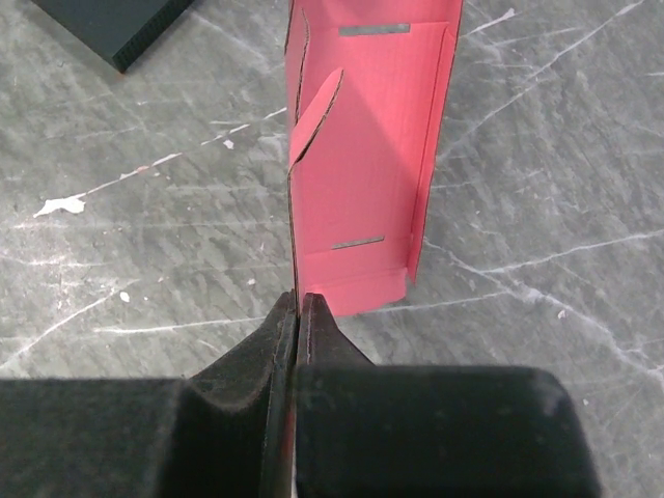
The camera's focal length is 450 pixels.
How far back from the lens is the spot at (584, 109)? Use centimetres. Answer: roughly 41.7 centimetres
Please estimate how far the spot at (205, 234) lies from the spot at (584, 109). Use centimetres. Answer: roughly 35.8 centimetres
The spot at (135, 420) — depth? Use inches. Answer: roughly 1.2 inches
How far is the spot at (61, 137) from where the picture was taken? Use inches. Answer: roughly 13.3 inches
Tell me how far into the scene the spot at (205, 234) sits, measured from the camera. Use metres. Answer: roughly 0.349 metres
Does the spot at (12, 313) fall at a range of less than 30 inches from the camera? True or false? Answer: true
